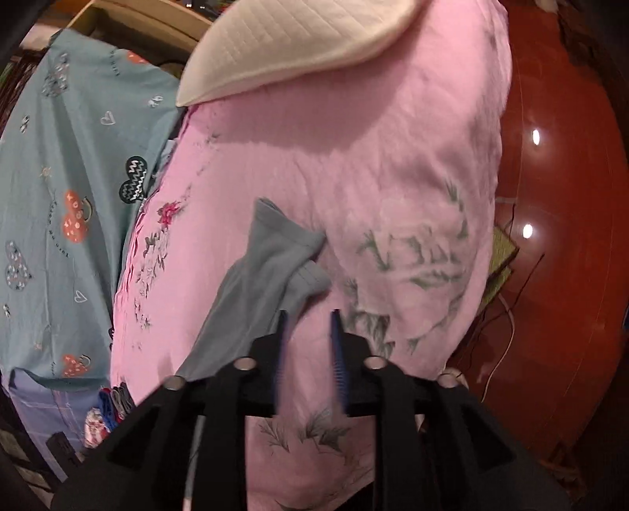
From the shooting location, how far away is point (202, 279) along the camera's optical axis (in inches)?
11.88

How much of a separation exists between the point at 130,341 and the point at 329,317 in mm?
697

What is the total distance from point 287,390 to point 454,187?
0.162 metres

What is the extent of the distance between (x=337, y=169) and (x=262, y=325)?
0.445ft

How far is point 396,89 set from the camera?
0.152m

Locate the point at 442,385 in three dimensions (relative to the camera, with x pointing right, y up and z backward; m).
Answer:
(0.041, -0.041, -0.060)

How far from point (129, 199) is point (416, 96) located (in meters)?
0.772

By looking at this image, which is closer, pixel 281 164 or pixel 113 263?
pixel 281 164

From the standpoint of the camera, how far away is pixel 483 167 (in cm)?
11.8

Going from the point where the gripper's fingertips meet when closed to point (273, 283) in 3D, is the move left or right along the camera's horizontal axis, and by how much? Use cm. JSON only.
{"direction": "left", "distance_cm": 2.7}

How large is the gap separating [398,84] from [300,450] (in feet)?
0.940

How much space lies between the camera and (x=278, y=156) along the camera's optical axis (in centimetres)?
27.5

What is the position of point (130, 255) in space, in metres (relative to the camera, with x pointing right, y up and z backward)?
(-0.545, 0.004, -0.578)

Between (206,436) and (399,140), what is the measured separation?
0.579 ft

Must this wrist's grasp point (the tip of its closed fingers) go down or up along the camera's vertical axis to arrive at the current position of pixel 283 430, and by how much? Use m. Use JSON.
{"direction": "down", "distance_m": 0.092}

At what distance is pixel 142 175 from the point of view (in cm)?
57.3

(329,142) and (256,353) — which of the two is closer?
(256,353)

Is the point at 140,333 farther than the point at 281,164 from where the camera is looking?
Yes

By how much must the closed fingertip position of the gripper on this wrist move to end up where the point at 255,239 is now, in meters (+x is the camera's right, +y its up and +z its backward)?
(-0.042, 0.049, -0.044)

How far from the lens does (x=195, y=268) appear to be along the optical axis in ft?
1.065

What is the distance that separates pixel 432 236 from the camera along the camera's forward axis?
0.112 m

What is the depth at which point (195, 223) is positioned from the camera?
37.4 centimetres

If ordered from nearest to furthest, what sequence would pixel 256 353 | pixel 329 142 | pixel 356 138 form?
pixel 256 353 < pixel 356 138 < pixel 329 142

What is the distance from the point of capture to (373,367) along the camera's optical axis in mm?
73

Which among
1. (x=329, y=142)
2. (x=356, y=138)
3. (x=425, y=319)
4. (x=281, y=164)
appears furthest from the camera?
(x=281, y=164)

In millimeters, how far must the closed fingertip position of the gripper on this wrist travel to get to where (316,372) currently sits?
32

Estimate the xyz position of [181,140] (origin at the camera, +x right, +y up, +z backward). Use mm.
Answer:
(-370, 331, -558)
